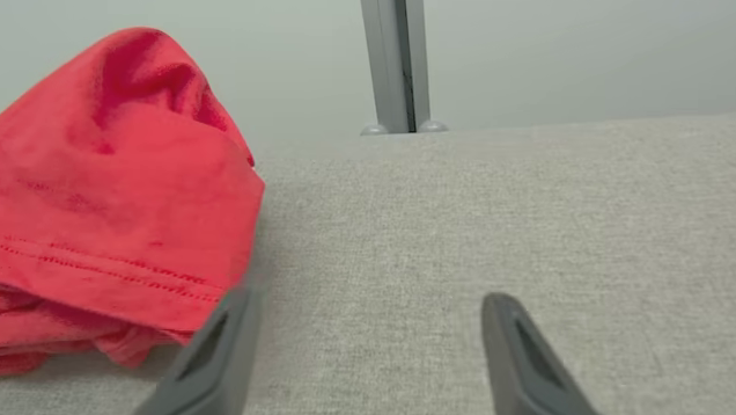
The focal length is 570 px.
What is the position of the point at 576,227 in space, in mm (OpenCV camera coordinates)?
(94, 9, 257)

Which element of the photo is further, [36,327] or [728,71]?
[728,71]

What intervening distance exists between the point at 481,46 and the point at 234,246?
50.0 centimetres

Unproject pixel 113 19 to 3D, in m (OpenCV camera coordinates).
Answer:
(-0.289, -0.212, 0.675)

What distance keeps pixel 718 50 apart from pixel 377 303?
53.1cm

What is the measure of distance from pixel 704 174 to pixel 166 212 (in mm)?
257

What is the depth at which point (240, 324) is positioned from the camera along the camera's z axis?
0.094 metres

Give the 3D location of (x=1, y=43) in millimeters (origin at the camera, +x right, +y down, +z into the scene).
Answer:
(-443, -197, 711)

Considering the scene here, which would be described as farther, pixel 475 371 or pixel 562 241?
pixel 562 241

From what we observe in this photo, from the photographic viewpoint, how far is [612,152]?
0.327 metres

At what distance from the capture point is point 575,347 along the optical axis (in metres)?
0.194

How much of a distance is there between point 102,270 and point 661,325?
19.2cm

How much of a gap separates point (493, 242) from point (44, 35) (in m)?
0.662

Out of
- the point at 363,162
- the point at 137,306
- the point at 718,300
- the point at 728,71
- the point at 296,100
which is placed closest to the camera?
the point at 137,306

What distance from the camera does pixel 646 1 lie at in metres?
0.574

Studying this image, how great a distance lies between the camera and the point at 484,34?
24.42 inches

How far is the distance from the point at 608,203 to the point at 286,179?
17.9 cm

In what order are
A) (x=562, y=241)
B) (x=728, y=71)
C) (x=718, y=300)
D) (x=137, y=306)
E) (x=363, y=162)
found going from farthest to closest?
(x=728, y=71) → (x=363, y=162) → (x=562, y=241) → (x=718, y=300) → (x=137, y=306)

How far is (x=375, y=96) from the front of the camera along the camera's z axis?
676 mm

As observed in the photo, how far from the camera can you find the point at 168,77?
0.253m

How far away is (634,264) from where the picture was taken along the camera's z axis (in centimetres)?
22.9

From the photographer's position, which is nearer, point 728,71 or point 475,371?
point 475,371

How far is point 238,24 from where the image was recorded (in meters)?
0.659
